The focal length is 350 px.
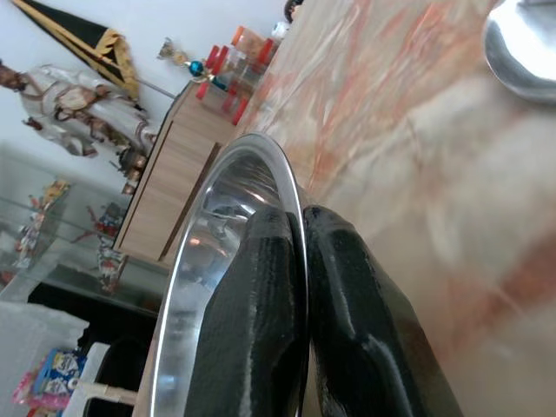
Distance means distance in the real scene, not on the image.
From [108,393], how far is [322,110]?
1.101 m

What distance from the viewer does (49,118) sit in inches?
55.14

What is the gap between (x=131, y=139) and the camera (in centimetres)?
145.2

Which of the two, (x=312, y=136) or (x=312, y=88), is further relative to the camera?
(x=312, y=88)

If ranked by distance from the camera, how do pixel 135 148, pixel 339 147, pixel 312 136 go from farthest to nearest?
pixel 135 148 → pixel 312 136 → pixel 339 147

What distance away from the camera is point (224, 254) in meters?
0.206

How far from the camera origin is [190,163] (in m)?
1.206

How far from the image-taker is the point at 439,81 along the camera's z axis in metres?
0.181

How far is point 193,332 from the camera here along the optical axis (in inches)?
8.07

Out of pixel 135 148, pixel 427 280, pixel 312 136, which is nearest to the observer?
pixel 427 280

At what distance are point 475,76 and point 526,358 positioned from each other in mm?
121

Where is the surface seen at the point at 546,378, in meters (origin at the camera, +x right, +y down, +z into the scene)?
(0.068, 0.044, 0.086)

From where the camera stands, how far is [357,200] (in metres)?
0.200

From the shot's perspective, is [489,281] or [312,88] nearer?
[489,281]

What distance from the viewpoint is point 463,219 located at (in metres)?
0.128

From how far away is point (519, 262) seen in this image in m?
0.104

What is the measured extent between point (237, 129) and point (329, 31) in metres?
0.372

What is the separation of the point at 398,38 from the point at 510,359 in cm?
22.2

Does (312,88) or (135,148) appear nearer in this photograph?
(312,88)

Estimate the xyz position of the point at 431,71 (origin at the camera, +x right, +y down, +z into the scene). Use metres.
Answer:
(0.086, -0.073, 0.191)

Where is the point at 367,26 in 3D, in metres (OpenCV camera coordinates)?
(0.083, -0.161, 0.313)

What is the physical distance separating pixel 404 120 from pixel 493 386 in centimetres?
13.9
